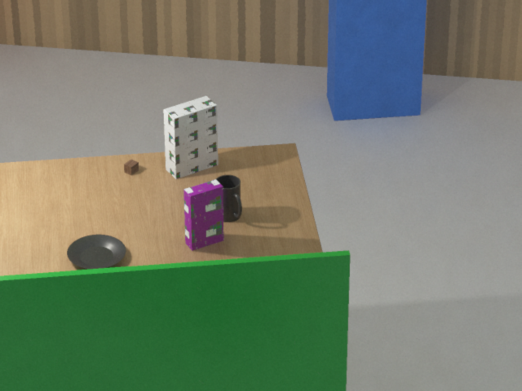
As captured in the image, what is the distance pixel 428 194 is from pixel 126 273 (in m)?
2.54

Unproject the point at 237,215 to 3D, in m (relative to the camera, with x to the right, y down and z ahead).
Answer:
(-0.065, 0.056, 5.260)

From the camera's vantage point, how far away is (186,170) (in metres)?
5.48

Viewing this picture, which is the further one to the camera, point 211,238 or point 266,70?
point 266,70

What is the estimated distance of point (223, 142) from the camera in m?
7.32

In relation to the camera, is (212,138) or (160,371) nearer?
(160,371)

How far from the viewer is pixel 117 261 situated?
511.0cm

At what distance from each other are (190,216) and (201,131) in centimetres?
40.2

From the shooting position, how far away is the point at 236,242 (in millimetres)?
5217

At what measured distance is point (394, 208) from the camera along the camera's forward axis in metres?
6.93

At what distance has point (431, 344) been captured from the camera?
20.601 ft

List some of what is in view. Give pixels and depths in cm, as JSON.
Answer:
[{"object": "box", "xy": [204, 214], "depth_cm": 513.8}, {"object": "mug", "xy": [231, 197], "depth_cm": 524.9}]

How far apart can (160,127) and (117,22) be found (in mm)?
642

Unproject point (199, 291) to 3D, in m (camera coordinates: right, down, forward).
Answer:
(-0.156, 0.242, 4.732)

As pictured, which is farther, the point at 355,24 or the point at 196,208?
the point at 355,24

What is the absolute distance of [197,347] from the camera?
190.31 inches

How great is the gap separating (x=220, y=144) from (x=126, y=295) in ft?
8.64

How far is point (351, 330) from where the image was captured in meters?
6.34
